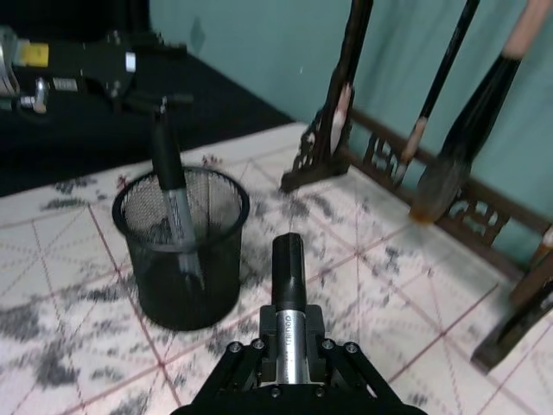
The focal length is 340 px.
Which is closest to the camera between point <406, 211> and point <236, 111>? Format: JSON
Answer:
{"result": "point <406, 211>"}
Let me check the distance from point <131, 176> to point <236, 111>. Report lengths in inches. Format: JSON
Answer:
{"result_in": 8.5}
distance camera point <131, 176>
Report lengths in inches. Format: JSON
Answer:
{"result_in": 15.7}
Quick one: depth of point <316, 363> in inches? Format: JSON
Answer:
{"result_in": 5.5}
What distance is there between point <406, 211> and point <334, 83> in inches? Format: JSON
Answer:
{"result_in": 6.4}
